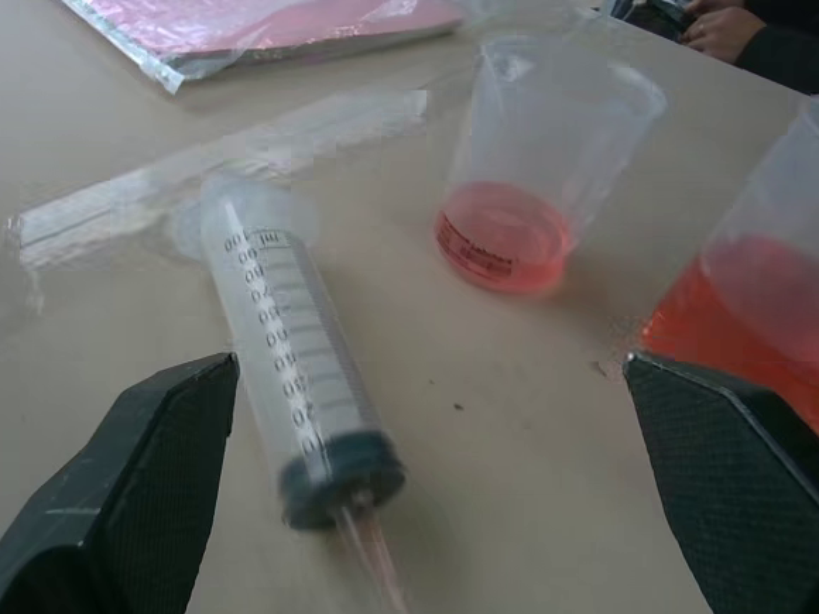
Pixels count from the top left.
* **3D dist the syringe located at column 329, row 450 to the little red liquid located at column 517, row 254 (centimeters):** 13
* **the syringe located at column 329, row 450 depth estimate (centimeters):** 14
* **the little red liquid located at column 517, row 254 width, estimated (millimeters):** 56
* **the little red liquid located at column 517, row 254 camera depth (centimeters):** 22
